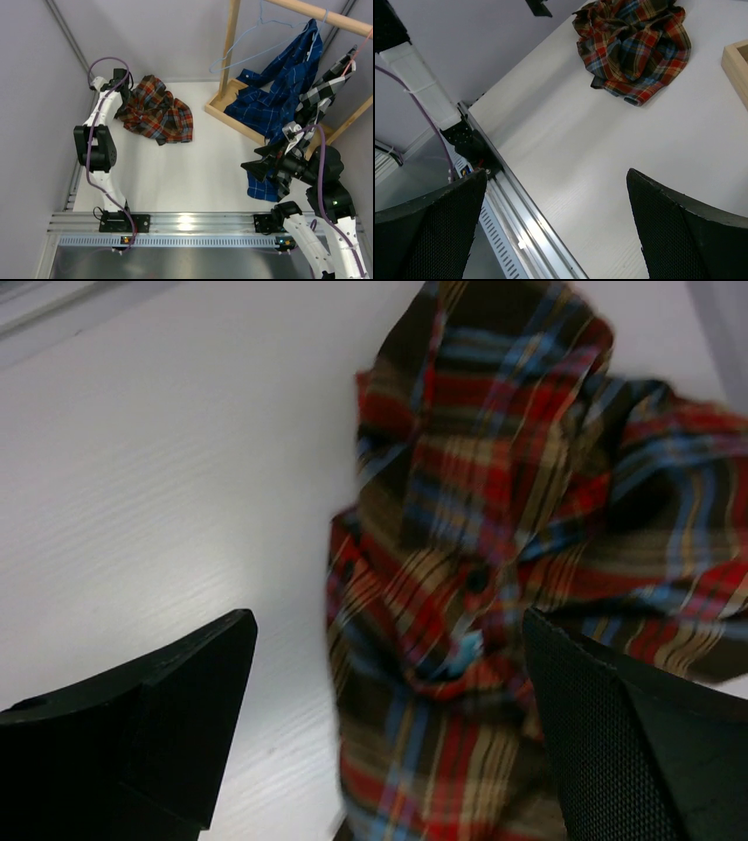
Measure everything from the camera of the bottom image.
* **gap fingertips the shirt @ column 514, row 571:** 5.5 inches
